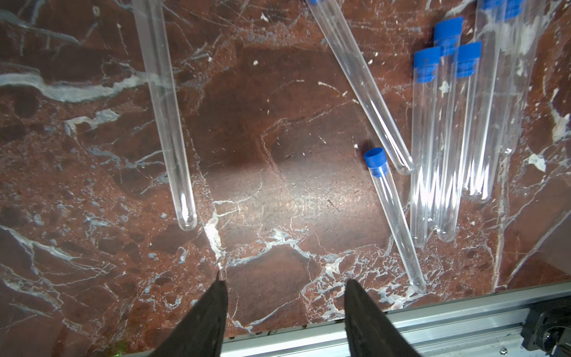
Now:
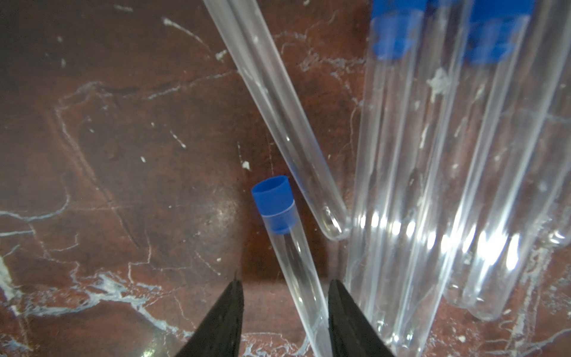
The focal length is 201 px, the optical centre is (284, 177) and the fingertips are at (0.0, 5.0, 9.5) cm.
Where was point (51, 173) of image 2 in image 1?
[253, 171]
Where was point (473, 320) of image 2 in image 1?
[477, 210]
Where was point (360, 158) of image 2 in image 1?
[414, 131]
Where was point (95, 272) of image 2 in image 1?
[271, 227]
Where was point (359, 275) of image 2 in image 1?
[419, 194]
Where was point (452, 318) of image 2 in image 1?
[466, 211]
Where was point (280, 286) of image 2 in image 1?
[375, 212]
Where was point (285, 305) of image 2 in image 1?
[377, 224]
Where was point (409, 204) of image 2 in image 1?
[437, 149]
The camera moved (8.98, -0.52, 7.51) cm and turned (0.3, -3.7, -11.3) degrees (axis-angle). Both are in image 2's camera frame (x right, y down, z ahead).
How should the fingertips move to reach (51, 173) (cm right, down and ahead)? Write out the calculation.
Same point in image 1: (253, 171)
Lens distortion: small
Corrected for the turn = (253, 171) rotated by (-0.3, 3.7, 11.3) degrees = (268, 167)
Disparity in x = 268 − 51 = 217 px
Pixels from centre = 268 − 284 = -16 px
Depth = (focal length × move right − pixels from centre × move ahead) ÷ disparity = (201 × 8.98 − (-16) × 7.51) ÷ 217 = (1804.98 − (-120.16)) ÷ 217 = 1925.14 ÷ 217 = 8.9 cm
Right of the camera = (x − centre x) × depth ÷ focal length = (51 − 284) × 8.9 ÷ 201 = -10.3 cm
Down from the camera = (y − centre y) × depth ÷ focal length = (173 − 177) × 8.9 ÷ 201 = -0.2 cm
From the fingertips = (right, down, depth) − fingertips = (-10.3, -0.2, 8.9) − (0.0, 5.0, 9.5) = (-10.3, -5.2, -0.6) cm
Would closing now pinch that exact spot? no
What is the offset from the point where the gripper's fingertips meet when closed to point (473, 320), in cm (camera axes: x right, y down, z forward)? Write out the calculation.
Same point in image 1: (477, 210)
Lens distortion: small, but non-square pixels can throw off triangulation
Estimated depth ≈ 11.3 cm
Right of the camera ≈ 10.7 cm
Down from the camera ≈ 7.6 cm
From the fingertips = (right, down, depth) − fingertips = (10.7, 7.6, 11.3) − (0.0, 5.0, 9.5) = (10.7, 2.6, 1.8) cm
Would closing now pinch that exact spot? no
